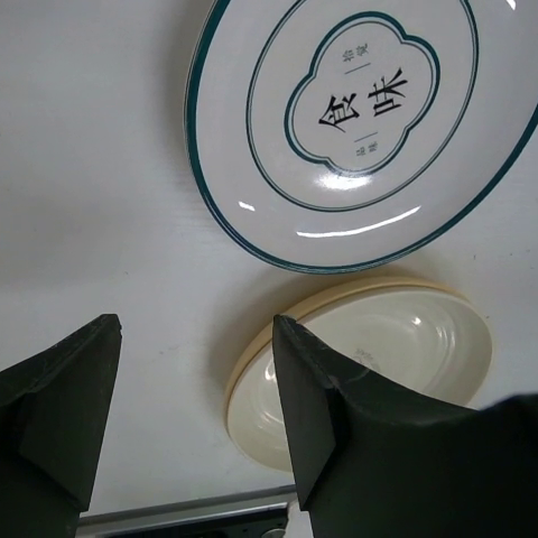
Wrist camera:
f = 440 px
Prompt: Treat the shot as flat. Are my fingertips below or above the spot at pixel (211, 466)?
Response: above

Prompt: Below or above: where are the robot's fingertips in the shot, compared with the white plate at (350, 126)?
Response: below

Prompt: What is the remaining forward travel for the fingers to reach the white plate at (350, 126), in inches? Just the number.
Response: 4.5

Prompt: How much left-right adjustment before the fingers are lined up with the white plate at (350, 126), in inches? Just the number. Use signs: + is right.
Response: 3.0

